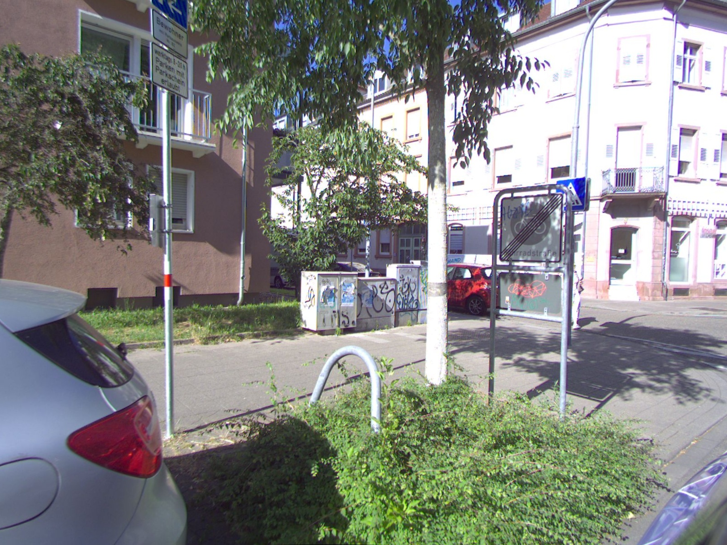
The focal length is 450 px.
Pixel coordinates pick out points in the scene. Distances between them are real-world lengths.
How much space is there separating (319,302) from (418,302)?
112 inches

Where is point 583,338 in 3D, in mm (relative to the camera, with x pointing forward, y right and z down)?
(9419, 4381, 1273)

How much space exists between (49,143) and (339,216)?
577 centimetres

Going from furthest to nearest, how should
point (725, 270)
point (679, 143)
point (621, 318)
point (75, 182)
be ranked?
point (725, 270) → point (679, 143) → point (621, 318) → point (75, 182)

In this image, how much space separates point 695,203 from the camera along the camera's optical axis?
20.0 m

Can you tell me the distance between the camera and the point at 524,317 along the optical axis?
43.2 feet

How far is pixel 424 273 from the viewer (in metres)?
10.2

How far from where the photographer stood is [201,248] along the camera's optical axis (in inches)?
409

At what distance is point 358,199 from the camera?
29.1 feet

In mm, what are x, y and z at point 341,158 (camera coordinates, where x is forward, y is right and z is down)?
(4360, -224, -1065)

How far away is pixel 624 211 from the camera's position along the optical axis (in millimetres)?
19786

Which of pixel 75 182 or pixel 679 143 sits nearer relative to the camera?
pixel 75 182

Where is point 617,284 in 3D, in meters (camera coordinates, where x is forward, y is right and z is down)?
(20.07, 10.74, 0.51)

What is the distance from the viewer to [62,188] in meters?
6.24

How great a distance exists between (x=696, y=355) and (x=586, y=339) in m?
1.73

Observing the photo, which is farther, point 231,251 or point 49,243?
point 231,251

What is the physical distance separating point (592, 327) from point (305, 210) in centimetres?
758

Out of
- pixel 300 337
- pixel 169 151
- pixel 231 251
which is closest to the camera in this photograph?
pixel 169 151

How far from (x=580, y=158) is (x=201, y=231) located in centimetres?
1713

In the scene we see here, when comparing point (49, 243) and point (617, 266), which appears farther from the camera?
point (617, 266)

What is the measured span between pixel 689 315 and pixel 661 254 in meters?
5.88

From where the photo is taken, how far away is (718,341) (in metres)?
9.74

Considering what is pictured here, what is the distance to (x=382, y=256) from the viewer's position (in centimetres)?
2975
